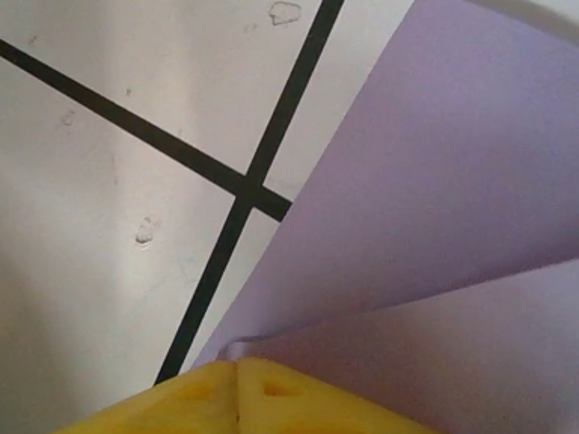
Operator: Relative to the camera, is the spot at <433, 281> nearer than the spot at <103, 115>?
Robot: yes
Operator: Depth of the paper located at <495, 198> from the viewer?
Robot: 81 mm
Operator: Which lies at the greater depth: the spot at <481, 416> or the spot at <156, 201>?
Robot: the spot at <156, 201>
